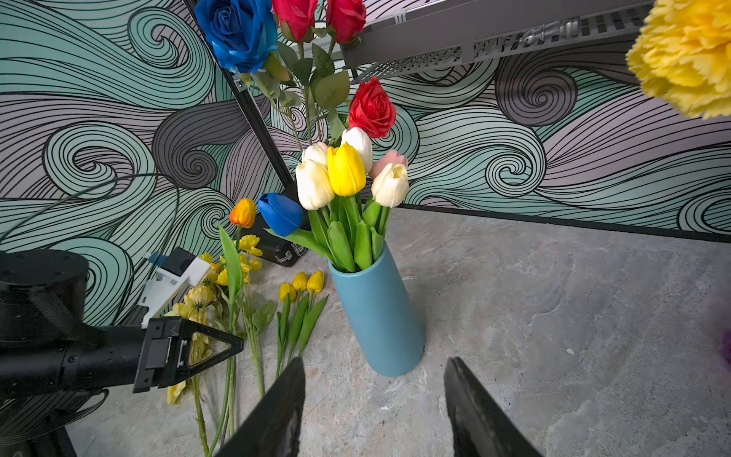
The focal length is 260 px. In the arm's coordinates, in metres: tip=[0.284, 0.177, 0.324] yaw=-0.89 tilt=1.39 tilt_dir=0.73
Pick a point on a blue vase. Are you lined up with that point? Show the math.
Blue vase: at (387, 327)
Going straight down, the gripper lands: below the picture
Gap right in the picture ≈ -0.033 m
Gap up in the picture ≈ 0.143 m
Picture right, in the arm's axes = (cos(yaw), sin(yaw)) = (cos(-0.89), sin(-0.89)) = (0.629, -0.777)
Picture up, in the arm's axes = (-sin(yaw), cos(yaw)) = (0.777, 0.629)
Move = gap right * picture right + gap up * picture up = -0.033 * (0.629, -0.777) + 0.143 * (0.777, 0.629) = (0.090, 0.116) m
Target = tip + move = (0.284, 0.177) + (0.090, 0.116) = (0.374, 0.293) m
Distance to move = sqrt(0.090^2 + 0.116^2) = 0.147 m
Lined up (within 0.02 m)? 0.147 >= 0.02, so no
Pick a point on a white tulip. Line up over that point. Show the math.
White tulip: at (389, 187)
Going straight down, the gripper lands: below the picture
Gap right in the picture ≈ 0.009 m
Gap up in the picture ≈ 0.156 m
Picture right, in the arm's axes = (cos(yaw), sin(yaw)) = (cos(-0.89), sin(-0.89)) = (0.629, -0.777)
Picture up, in the arm's axes = (-sin(yaw), cos(yaw)) = (0.777, 0.629)
Move = gap right * picture right + gap up * picture up = 0.009 * (0.629, -0.777) + 0.156 * (0.777, 0.629) = (0.127, 0.091) m
Target = tip + move = (0.284, 0.177) + (0.127, 0.091) = (0.411, 0.268) m
Distance to move = sqrt(0.127^2 + 0.091^2) = 0.156 m
Lined up already (within 0.02 m)? 0.156 >= 0.02, so no
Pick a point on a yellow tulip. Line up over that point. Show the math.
Yellow tulip: at (346, 172)
Going straight down, the gripper lands: below the picture
Gap right in the picture ≈ -0.026 m
Gap up in the picture ≈ 0.164 m
Picture right, in the arm's axes = (cos(yaw), sin(yaw)) = (cos(-0.89), sin(-0.89)) = (0.629, -0.777)
Picture up, in the arm's axes = (-sin(yaw), cos(yaw)) = (0.777, 0.629)
Move = gap right * picture right + gap up * picture up = -0.026 * (0.629, -0.777) + 0.164 * (0.777, 0.629) = (0.111, 0.123) m
Target = tip + move = (0.284, 0.177) + (0.111, 0.123) = (0.395, 0.300) m
Distance to move = sqrt(0.111^2 + 0.123^2) = 0.166 m
Lined up already (within 0.02 m)? 0.166 >= 0.02, so no
